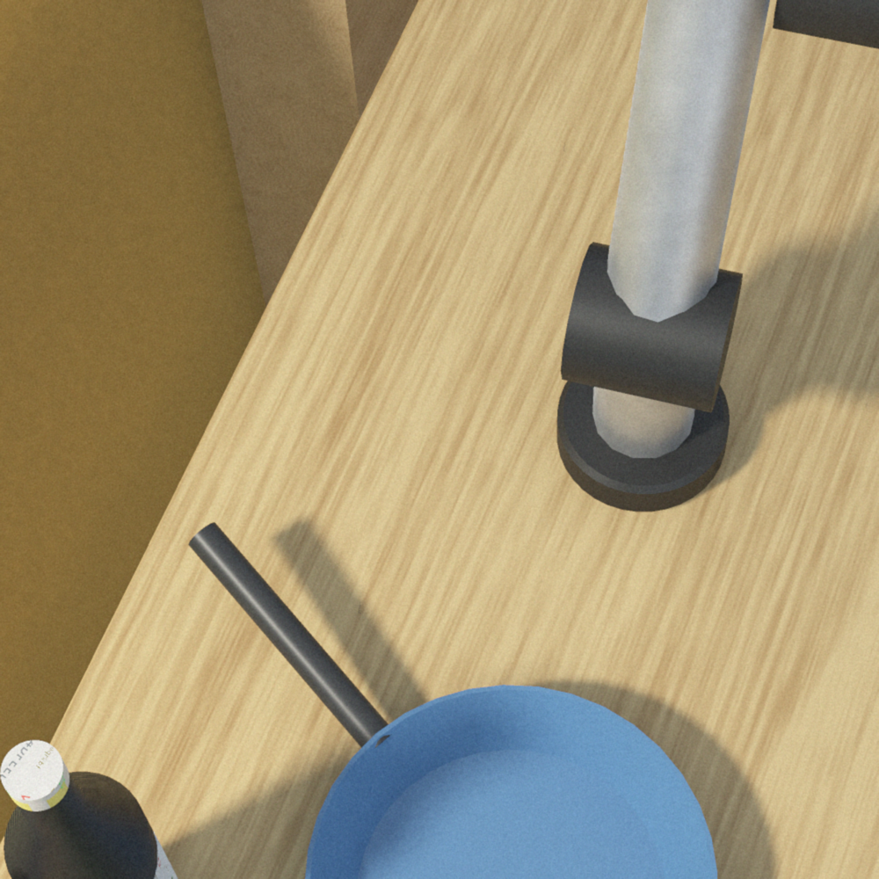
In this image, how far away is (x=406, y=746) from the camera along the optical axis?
52.99 inches

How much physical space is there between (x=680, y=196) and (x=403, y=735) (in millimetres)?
365

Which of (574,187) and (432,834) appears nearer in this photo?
(432,834)

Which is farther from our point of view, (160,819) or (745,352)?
(745,352)

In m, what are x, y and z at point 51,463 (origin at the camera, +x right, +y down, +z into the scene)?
(-0.317, 0.020, 1.810)

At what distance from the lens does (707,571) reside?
56.03 inches

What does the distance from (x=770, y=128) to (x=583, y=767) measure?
0.496 metres

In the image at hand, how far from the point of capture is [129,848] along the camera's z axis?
114.8 cm

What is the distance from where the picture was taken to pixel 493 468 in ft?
4.798

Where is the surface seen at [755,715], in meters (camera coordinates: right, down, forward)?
(0.196, 0.171, 1.378)

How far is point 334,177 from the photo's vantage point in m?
1.572

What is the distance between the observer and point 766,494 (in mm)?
1447

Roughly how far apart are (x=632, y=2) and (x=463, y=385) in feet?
1.122

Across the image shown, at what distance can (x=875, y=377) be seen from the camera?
1.483 m

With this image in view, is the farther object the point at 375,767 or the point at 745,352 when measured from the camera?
the point at 745,352

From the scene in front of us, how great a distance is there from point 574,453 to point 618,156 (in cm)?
25.7

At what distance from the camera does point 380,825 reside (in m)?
1.349

